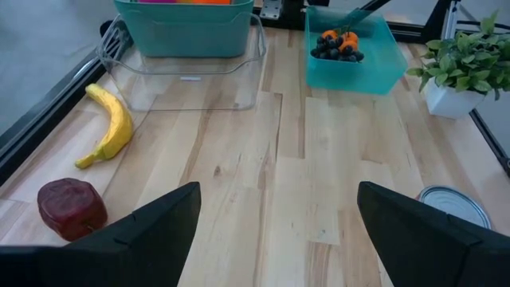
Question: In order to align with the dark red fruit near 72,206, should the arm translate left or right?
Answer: left

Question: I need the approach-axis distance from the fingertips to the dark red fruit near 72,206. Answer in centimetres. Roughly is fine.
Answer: 14

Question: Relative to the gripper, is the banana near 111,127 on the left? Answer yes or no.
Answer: Yes

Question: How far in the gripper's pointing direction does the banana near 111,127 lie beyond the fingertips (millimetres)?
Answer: 268

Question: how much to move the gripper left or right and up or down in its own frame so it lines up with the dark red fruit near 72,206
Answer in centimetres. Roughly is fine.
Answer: 21 left, then 10 down

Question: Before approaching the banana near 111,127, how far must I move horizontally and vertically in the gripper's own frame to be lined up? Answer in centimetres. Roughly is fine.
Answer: 23 left, then 5 down

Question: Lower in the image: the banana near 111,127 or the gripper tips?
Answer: The gripper tips

